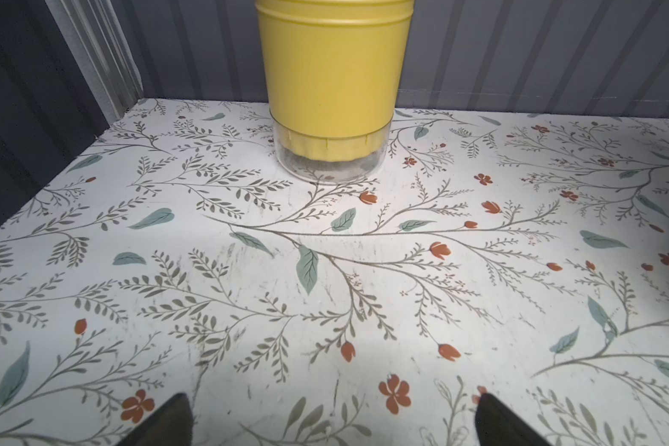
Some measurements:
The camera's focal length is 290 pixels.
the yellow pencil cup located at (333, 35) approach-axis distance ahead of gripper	5.5 inches
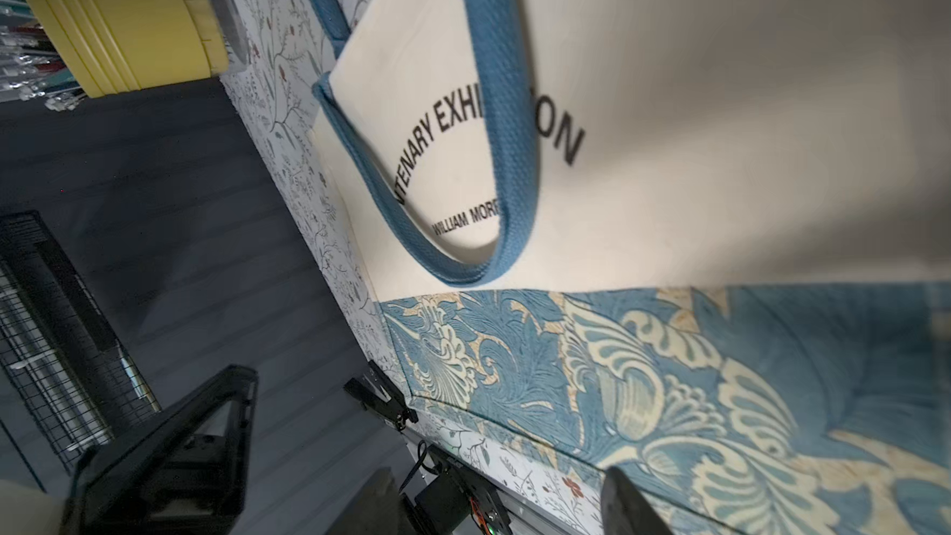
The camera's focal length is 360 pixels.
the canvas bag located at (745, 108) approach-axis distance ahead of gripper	1.1 inches
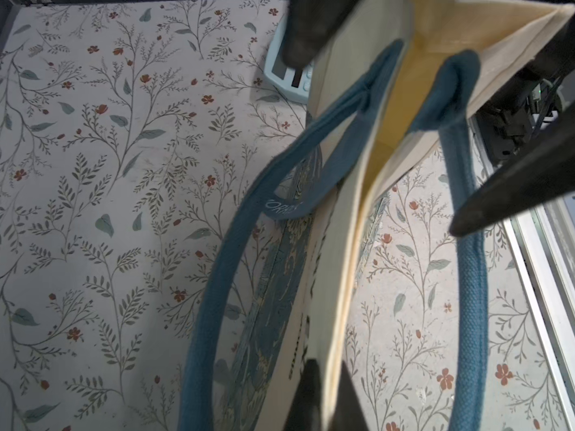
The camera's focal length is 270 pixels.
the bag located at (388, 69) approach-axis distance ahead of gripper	1.4 inches
